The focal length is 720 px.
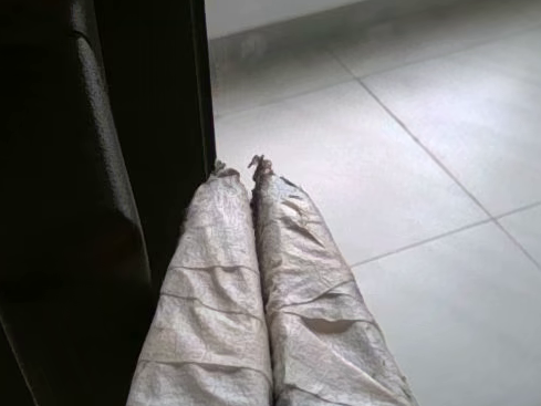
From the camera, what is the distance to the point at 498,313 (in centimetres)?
138.7

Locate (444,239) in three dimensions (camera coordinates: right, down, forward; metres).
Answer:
(0.348, 0.076, 1.511)

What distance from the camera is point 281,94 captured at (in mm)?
1781

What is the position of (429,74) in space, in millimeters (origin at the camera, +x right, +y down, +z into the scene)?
(389, -318, 1862)

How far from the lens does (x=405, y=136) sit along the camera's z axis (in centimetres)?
171.3

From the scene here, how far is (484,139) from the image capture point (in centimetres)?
171.9

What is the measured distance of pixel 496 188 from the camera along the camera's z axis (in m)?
1.620

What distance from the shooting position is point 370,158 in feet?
5.426

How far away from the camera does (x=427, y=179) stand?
1.622 meters

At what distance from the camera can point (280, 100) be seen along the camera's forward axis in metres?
1.768

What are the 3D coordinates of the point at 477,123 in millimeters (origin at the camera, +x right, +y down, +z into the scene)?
(475, -184, 1752)

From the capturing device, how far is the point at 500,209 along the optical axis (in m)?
1.572
